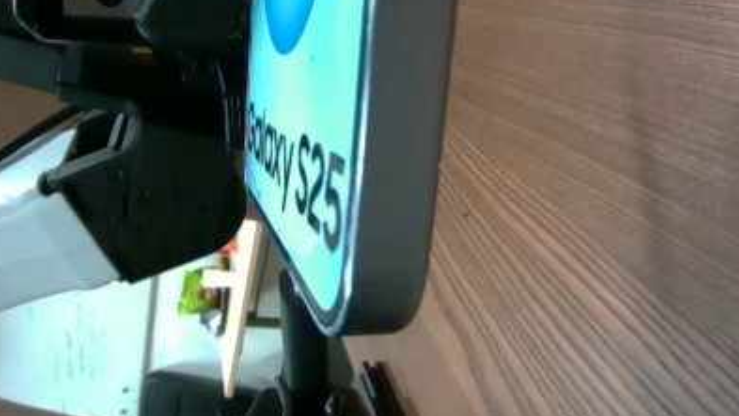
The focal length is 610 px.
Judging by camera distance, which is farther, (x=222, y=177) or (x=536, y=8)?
(x=536, y=8)

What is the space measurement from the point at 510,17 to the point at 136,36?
33.0cm

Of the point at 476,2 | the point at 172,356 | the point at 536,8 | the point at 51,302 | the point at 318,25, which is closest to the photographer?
the point at 318,25

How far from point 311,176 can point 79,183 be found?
0.187 m

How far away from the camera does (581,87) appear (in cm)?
34.0

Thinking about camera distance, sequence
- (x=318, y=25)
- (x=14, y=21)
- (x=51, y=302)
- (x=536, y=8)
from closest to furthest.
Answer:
(x=318, y=25)
(x=14, y=21)
(x=536, y=8)
(x=51, y=302)

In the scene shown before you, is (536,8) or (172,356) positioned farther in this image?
(172,356)

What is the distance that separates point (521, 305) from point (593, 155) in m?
0.101

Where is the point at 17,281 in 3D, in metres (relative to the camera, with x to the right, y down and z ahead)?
(-0.146, 0.031, 0.241)

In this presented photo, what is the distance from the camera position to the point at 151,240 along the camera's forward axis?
236mm

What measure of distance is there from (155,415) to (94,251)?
251.0 centimetres

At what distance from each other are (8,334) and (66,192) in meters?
2.505

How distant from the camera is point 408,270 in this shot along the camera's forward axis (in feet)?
0.169

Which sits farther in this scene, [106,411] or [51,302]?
[106,411]

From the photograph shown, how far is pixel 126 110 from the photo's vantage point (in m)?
0.213

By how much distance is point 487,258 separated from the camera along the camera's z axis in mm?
416

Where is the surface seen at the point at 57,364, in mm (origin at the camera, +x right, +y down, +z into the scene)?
(-1273, 639, 2387)

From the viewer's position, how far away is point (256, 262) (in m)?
2.090

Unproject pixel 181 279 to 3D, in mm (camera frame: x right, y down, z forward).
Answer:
(-750, 285, 2378)

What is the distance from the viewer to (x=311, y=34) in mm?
64

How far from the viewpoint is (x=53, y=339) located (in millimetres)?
2345

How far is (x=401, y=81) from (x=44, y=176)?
21.6 cm

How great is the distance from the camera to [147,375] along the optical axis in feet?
8.196
